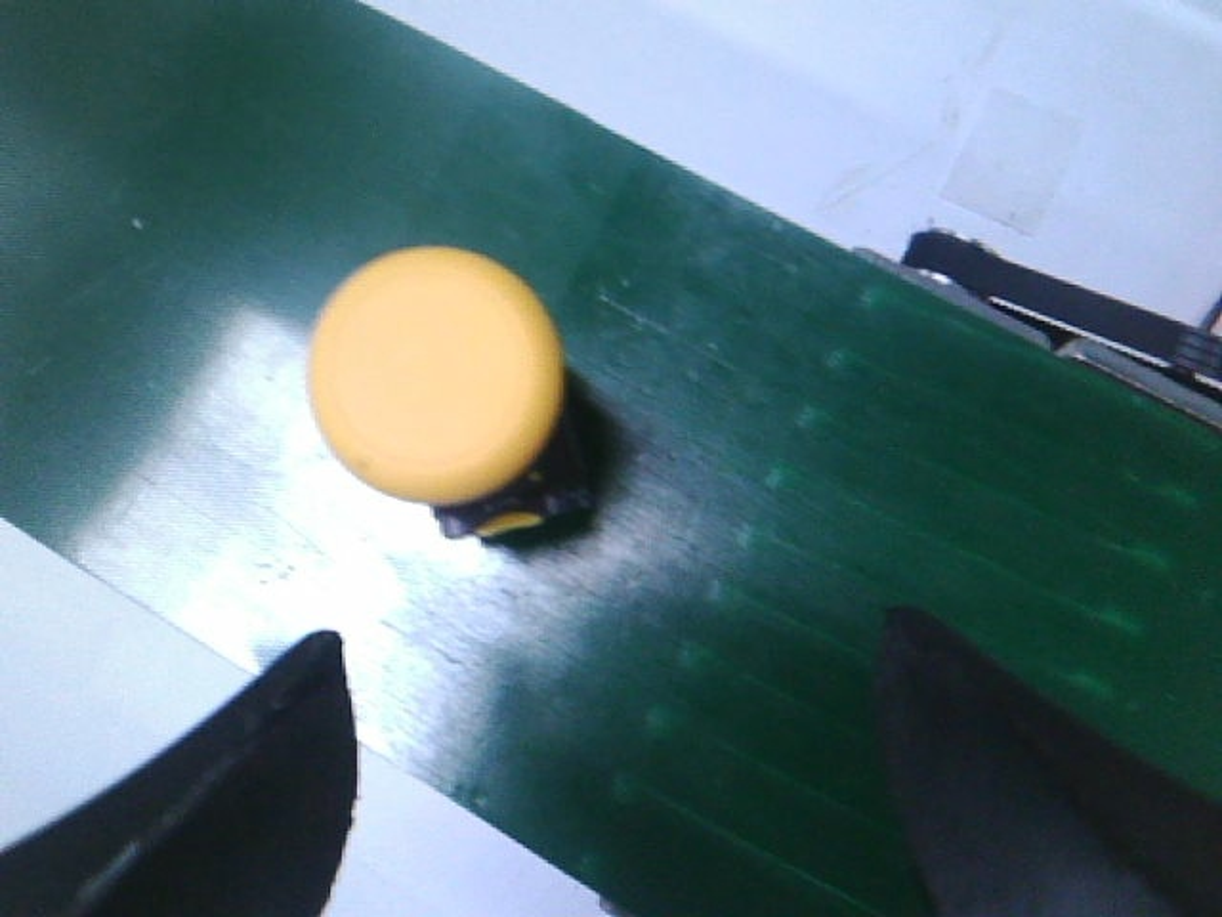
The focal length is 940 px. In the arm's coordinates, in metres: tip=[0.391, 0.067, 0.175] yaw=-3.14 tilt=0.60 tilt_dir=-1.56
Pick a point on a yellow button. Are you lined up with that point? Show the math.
Yellow button: pixel (440, 358)
Going straight down, the gripper lands at: (631, 682)
Gap right in the image: about -0.027 m
Gap up in the image: about 0.048 m
Image right, in the arm's axes = (cos(yaw), sin(yaw)) = (cos(-3.14), sin(-3.14)) = (-1.000, -0.002)
Image up, in the arm's axes = (-sin(yaw), cos(yaw)) = (0.002, -1.000)
Move = gap right * image right + gap up * image up = -0.027 * (-1.000, -0.002) + 0.048 * (0.002, -1.000) = (0.027, -0.048) m
Goal = tip + move = (0.391, 0.067) + (0.027, -0.048) = (0.418, 0.019) m
Length of the move = sqrt(0.027^2 + (-0.048)^2) = 0.055 m
Lined up (within 0.02 m)? 0.055 >= 0.02, so no
